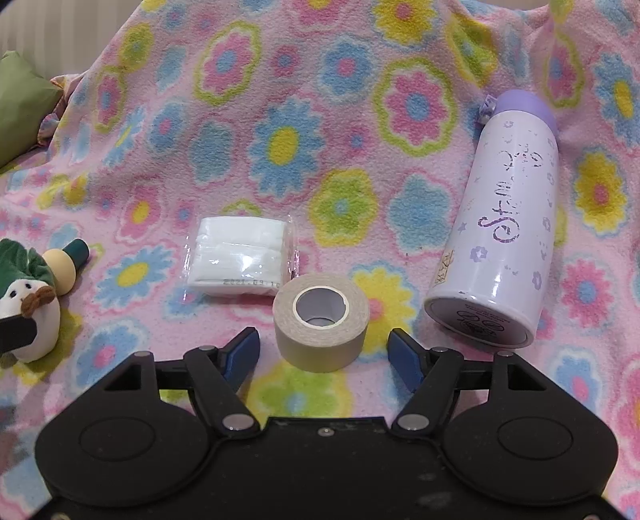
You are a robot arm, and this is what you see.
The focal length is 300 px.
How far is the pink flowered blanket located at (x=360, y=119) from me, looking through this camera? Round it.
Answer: 0.20 metres
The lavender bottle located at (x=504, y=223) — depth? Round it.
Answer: 0.13 metres
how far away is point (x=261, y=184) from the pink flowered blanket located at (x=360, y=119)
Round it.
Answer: 0.09 metres
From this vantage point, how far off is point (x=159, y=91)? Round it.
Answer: 0.23 metres
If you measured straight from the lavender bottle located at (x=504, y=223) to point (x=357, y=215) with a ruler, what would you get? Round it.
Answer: 0.11 metres
